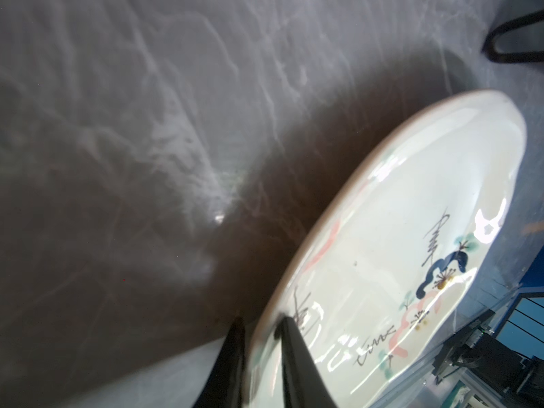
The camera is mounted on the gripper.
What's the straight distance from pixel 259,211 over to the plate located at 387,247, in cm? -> Approximately 7.9 centimeters
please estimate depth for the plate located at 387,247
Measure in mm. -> Approximately 122 millimeters
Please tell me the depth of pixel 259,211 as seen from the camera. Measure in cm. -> Approximately 8.2 centimeters
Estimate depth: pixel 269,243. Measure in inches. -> Approximately 3.6 inches
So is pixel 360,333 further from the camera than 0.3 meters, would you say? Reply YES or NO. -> NO
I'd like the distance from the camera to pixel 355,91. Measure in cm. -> Approximately 8.2 centimeters
